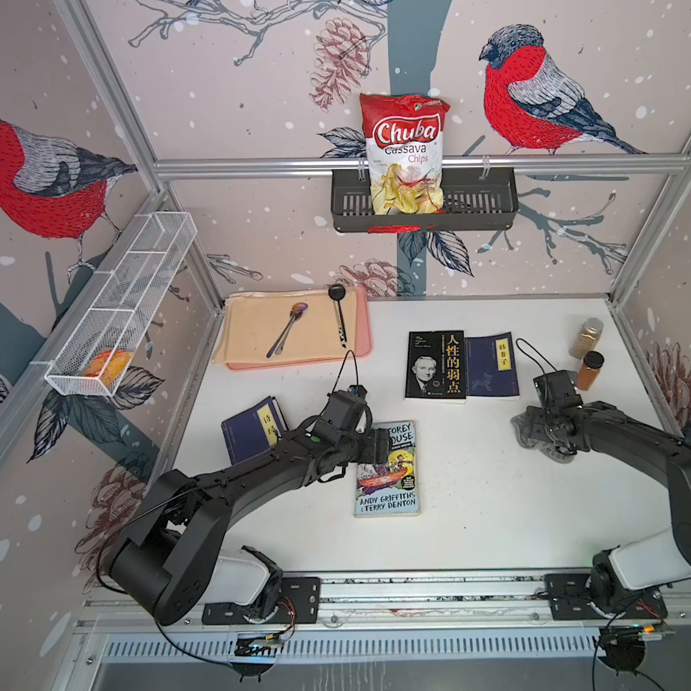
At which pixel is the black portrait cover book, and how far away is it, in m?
(437, 359), 1.068 m
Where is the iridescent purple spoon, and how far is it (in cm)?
(276, 347), 111.8 cm
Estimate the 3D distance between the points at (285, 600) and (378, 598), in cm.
16.6
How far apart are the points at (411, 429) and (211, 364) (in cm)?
55.2
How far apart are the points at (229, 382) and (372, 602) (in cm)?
61.2
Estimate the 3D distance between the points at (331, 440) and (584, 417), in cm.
40.8
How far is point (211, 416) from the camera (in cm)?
98.9
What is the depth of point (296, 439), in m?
0.652
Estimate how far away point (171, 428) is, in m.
1.035
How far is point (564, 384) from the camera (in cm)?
75.6
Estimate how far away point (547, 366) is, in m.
1.083
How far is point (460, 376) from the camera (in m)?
1.038
